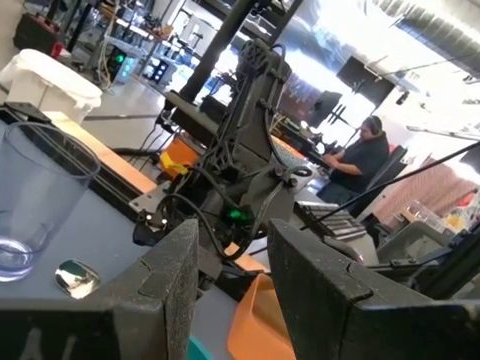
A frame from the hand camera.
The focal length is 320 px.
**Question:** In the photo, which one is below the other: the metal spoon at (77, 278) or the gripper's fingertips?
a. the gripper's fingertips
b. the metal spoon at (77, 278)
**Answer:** b

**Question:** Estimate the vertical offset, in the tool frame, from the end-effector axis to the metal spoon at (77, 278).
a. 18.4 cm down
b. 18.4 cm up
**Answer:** a

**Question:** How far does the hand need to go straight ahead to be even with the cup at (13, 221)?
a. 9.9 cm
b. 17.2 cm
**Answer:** b

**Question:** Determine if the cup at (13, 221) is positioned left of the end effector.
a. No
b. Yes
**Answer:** b

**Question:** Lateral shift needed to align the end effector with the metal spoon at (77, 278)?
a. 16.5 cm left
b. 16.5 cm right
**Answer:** a

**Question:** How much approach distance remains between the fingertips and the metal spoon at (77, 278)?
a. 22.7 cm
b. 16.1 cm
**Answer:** a

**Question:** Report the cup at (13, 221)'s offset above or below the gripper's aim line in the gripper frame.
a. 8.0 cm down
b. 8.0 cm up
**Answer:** a

